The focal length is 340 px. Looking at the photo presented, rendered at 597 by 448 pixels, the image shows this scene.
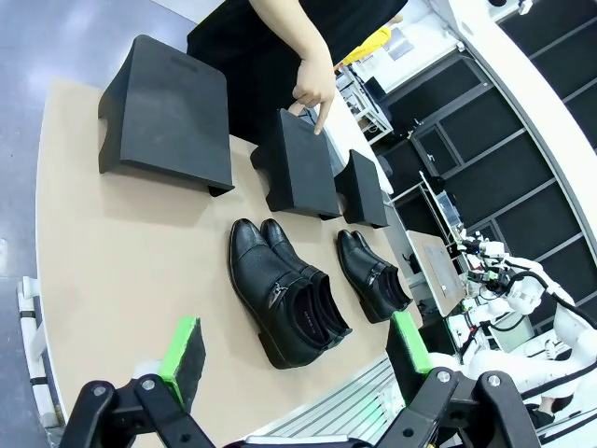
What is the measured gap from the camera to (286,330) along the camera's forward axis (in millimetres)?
495

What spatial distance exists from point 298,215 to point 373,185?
44.5cm

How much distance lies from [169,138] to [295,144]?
1.195 ft

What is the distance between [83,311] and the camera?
328 mm

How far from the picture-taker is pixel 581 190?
10.950ft

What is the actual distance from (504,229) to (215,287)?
5.020m

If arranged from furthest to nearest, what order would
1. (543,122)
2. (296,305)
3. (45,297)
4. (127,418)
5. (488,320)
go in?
(543,122)
(488,320)
(296,305)
(45,297)
(127,418)

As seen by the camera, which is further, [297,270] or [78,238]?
[297,270]

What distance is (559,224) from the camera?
3.842 metres

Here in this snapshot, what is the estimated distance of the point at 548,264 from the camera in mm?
3936

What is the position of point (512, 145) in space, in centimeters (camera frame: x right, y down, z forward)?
(326.7, -127.9, 429.0)

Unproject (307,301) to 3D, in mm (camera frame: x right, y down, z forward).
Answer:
(16, 114, 532)

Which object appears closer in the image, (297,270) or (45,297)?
(45,297)

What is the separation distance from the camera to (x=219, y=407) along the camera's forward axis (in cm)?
40.7

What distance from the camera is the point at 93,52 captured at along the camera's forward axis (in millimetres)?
1696

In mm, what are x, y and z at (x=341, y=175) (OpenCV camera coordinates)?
(146, -178, 1090)

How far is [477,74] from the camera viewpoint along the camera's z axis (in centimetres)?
459.5

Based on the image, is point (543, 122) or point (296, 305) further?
point (543, 122)

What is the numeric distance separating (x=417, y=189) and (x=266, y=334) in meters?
5.205

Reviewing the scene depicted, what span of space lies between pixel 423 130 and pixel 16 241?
5534 millimetres

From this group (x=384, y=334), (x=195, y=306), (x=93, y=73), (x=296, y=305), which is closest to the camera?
(x=195, y=306)

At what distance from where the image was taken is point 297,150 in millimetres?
775

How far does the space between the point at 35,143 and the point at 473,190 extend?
17.218 ft
